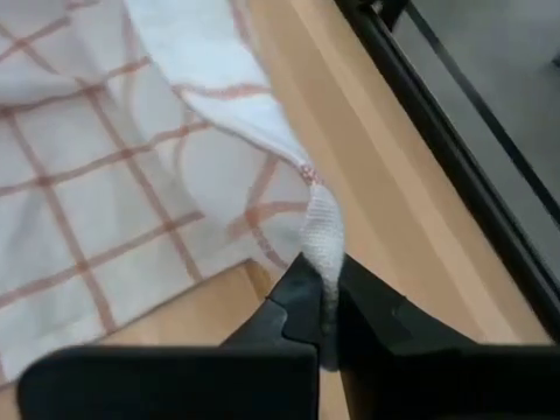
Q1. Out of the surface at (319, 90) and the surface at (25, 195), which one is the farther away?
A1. the surface at (319, 90)

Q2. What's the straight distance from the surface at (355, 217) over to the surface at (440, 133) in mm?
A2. 123 mm

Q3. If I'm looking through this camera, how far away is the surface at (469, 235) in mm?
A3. 307 mm

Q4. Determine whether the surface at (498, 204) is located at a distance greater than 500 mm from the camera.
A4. no

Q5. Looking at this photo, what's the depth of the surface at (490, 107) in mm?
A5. 1514 mm

